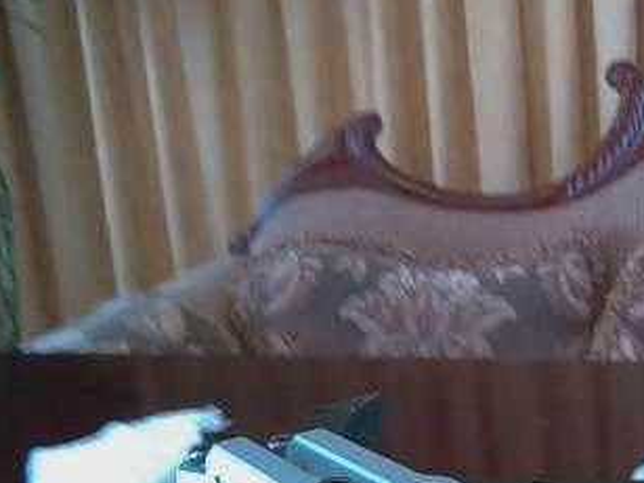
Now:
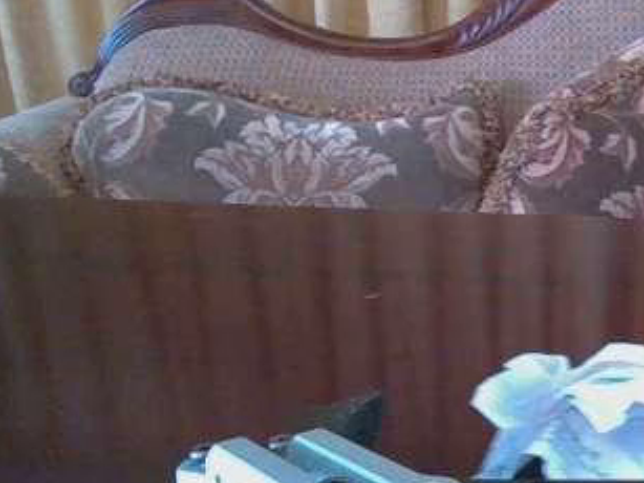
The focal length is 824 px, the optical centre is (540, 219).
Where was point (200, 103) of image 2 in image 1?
[343, 259]
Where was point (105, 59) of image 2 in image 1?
[261, 222]
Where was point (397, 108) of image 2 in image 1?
[512, 256]
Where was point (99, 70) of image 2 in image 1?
[255, 232]
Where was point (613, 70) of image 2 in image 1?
out of view
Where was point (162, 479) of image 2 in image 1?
out of view
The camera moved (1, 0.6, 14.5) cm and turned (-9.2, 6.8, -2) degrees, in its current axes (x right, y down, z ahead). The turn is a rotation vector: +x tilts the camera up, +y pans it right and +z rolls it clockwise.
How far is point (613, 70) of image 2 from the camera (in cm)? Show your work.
In image 1: out of view, so can't triangulate
Depth by eye ~ 128.6 cm
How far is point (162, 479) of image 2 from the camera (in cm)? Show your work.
In image 1: out of view, so can't triangulate
Depth by eye ~ 20.0 cm
